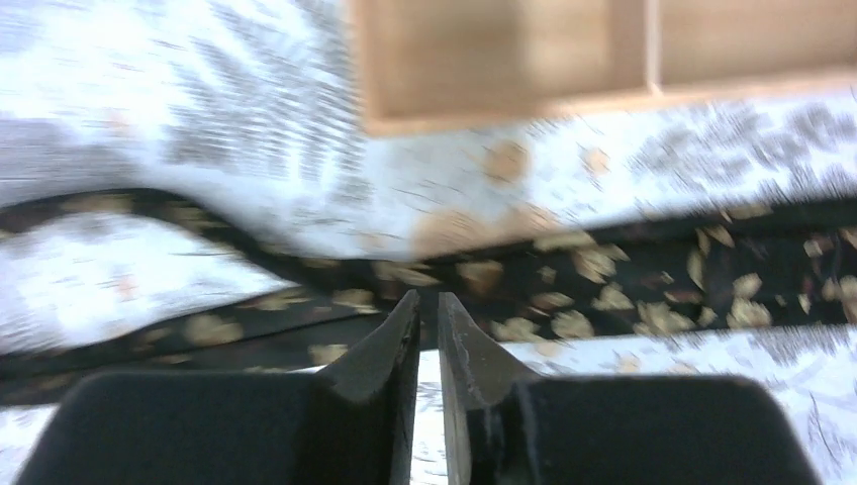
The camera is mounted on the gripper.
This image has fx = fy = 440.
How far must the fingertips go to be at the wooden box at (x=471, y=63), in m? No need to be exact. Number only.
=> 0.12
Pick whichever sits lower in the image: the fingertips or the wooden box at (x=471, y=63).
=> the fingertips
